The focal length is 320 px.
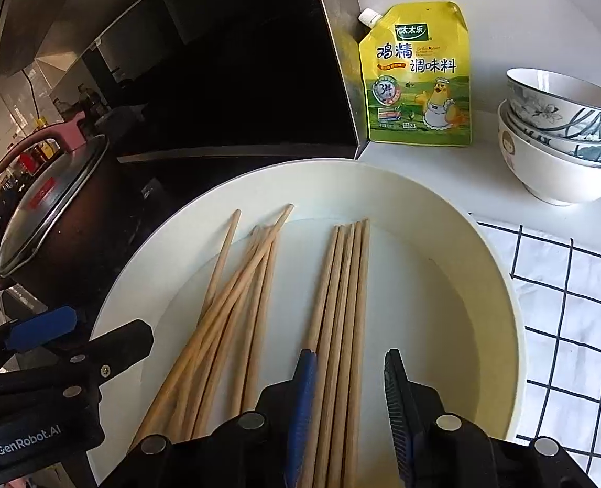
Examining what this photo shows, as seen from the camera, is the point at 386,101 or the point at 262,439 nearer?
the point at 262,439

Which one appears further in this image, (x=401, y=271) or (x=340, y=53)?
(x=340, y=53)

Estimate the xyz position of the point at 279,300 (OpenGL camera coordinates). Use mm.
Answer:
(-16, -42, -241)

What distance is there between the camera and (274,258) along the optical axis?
0.27 metres

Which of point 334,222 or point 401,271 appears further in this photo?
point 334,222

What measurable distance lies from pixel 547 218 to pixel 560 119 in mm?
111

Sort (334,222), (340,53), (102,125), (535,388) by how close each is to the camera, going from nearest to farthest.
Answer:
(535,388)
(334,222)
(340,53)
(102,125)

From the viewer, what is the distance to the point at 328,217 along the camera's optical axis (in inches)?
10.65

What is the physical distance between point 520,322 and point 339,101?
0.959 ft

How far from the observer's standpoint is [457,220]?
174mm

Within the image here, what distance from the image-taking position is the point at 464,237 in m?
0.17

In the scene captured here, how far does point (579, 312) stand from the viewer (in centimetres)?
16.9

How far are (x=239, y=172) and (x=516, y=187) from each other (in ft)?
1.13

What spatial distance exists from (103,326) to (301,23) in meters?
0.33

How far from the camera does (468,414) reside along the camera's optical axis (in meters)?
0.14

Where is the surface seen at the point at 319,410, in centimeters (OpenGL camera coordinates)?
(0.9, -9.9, -17.5)

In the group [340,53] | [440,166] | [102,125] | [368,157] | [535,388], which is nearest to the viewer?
[535,388]

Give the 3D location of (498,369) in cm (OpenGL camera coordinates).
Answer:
(9.8, -6.1, -12.9)

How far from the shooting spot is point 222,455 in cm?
6.0

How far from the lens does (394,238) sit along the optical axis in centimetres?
23.9

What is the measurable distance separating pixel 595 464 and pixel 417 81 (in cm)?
39.3

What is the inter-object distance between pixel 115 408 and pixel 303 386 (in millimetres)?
198

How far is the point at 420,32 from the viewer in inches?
11.09
